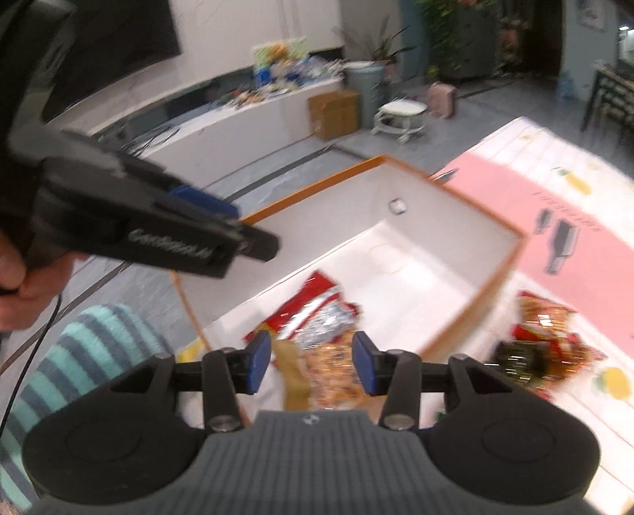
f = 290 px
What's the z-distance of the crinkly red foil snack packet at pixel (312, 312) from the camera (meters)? 0.32 meters
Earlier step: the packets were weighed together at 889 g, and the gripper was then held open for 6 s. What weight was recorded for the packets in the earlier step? 889 g
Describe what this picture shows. A black gripper points towards an open box with wrapped snacks in it, with more packets on the table to the right and a second hand-held black gripper reaching in from the left.
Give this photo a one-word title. Snacks
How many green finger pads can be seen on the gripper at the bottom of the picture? The pads on that gripper are blue, not green, and there are two.
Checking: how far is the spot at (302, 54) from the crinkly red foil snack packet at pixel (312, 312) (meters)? 1.81 meters
